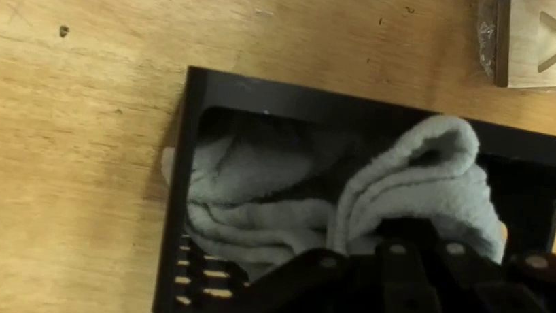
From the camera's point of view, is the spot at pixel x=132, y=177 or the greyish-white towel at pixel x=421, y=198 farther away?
The spot at pixel x=132, y=177.
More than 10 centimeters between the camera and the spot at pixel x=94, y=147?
Yes.
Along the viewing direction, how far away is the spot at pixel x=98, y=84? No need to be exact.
27 centimeters.
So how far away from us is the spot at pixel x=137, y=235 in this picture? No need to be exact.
28 centimeters.
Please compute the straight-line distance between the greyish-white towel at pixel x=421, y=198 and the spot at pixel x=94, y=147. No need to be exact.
19 centimeters.
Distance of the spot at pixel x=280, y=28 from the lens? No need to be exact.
28 centimeters.
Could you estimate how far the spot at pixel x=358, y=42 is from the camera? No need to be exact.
29 centimeters.
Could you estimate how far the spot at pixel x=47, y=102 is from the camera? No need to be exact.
26 centimeters.
